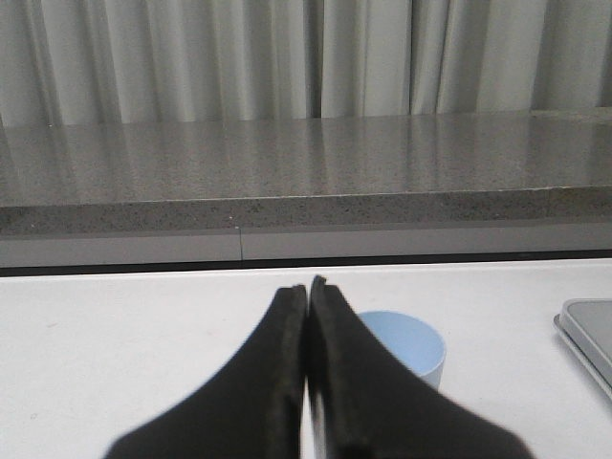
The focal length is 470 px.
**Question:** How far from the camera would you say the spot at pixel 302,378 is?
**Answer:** About 9.4 centimetres.

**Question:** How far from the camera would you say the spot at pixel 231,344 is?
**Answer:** About 44.9 centimetres.

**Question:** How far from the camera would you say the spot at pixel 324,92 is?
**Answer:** About 113.2 centimetres.

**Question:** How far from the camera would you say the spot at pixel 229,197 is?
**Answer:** About 57.1 centimetres.

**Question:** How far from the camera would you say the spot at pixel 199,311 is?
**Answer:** About 50.8 centimetres.

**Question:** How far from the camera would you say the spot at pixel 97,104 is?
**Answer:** About 116.8 centimetres.

